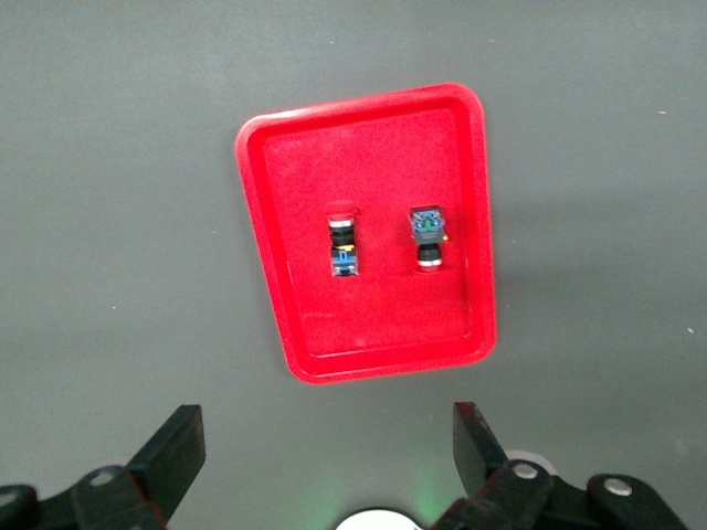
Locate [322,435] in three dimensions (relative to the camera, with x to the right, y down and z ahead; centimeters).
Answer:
(-5.0, 23.8, 61.3)

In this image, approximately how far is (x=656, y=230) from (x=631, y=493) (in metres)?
0.528

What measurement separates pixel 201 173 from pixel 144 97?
0.099 m

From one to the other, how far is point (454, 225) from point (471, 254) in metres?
0.041

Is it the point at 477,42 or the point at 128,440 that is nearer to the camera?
the point at 477,42

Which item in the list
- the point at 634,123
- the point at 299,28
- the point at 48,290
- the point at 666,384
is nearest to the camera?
the point at 299,28

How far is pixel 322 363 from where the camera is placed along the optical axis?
0.567m

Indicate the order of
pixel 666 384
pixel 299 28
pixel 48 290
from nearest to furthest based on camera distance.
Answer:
pixel 299 28 → pixel 48 290 → pixel 666 384

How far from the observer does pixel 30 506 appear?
99mm

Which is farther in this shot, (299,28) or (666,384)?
(666,384)

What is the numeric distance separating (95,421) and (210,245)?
32.3cm

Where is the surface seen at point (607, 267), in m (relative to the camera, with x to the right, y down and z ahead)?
(0.312, -0.003, 0.531)

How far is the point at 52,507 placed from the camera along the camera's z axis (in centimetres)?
10.4

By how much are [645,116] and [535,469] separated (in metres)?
0.512

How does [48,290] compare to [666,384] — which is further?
[666,384]

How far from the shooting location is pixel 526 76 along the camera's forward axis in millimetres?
460

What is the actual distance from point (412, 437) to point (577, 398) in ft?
0.776

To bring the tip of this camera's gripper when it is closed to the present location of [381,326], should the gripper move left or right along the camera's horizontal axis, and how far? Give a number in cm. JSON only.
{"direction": "right", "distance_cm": 4.2}

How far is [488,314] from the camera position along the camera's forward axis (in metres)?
0.534

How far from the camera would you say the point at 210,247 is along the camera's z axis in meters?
0.522

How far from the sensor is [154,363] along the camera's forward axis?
0.574 m

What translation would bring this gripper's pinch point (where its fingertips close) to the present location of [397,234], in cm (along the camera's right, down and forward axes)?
(5.9, -10.5, 35.3)

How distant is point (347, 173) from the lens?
1.620 ft

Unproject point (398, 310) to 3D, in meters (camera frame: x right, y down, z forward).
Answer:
(0.053, 0.053, 0.550)

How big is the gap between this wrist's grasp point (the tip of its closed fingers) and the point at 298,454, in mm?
510

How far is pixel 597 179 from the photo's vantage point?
0.496 m

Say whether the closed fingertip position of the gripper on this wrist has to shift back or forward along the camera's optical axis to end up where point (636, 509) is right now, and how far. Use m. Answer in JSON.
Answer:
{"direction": "back", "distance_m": 0.074}
